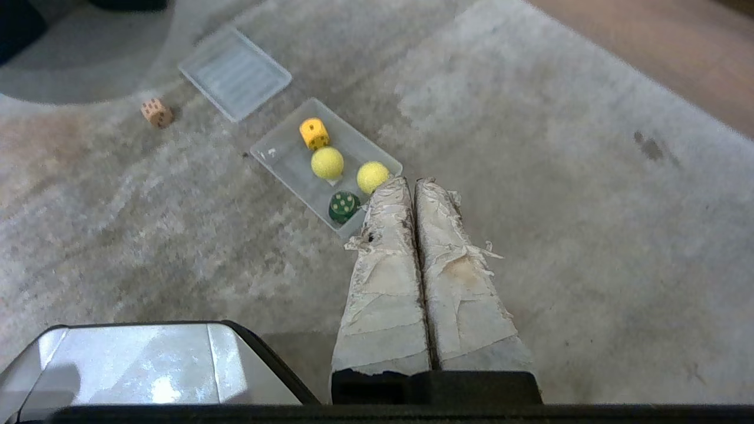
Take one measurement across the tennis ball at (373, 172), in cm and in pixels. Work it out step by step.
Physical size ≈ 6.2 cm
Edge pixels: (359, 186), (382, 165)
Apparent size = √((382 - 359)² + (186 - 165)²) = 31 px
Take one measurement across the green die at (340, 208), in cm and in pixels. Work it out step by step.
Physical size ≈ 6.1 cm
Edge pixels: (333, 219), (351, 193)
Apparent size = √((351 - 333)² + (219 - 193)²) = 32 px
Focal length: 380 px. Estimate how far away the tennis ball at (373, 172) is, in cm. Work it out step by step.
Depth = focal length · physical size / apparent size = 380 · 6.2 / 31 = 76.0 cm
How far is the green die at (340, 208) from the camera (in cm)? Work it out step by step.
Depth = focal length · physical size / apparent size = 380 · 6.1 / 32 = 72.4 cm
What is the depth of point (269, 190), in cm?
81.4
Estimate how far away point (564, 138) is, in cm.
80.1
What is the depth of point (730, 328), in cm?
63.6
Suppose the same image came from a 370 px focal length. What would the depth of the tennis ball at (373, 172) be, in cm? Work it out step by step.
Depth = focal length · physical size / apparent size = 370 · 6.2 / 31 = 74.0 cm
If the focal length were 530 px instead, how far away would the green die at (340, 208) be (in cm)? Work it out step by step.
Depth = focal length · physical size / apparent size = 530 · 6.1 / 32 = 101.0 cm
